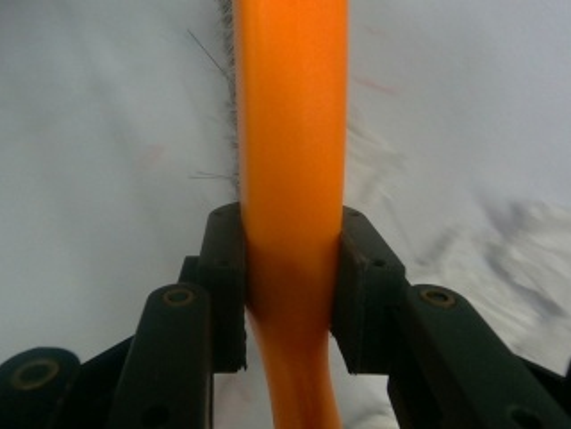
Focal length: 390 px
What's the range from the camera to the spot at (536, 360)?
14.6cm

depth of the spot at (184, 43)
17.2cm

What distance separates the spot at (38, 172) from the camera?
16.9cm

